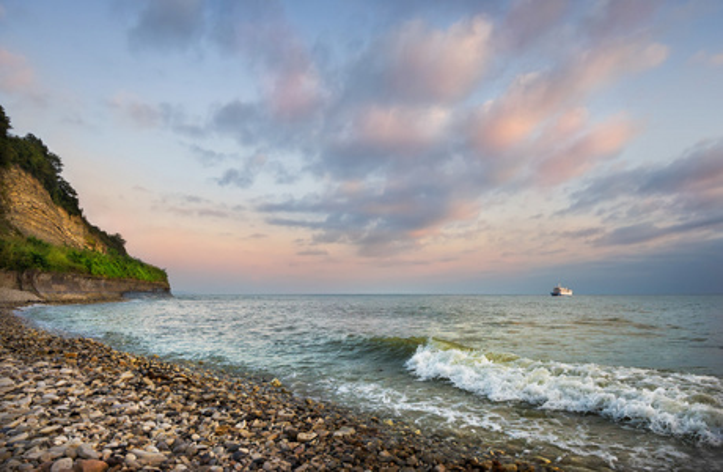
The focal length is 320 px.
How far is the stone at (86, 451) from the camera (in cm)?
451.6
